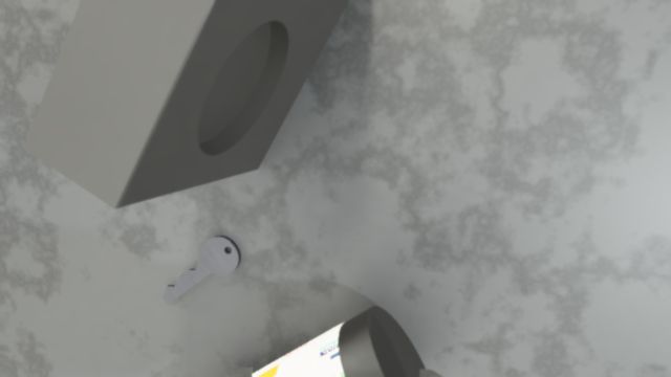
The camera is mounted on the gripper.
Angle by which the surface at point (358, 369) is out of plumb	52 degrees
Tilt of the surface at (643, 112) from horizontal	0 degrees
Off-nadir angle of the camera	14 degrees
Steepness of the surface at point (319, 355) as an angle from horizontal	67 degrees
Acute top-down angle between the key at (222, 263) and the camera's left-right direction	46 degrees
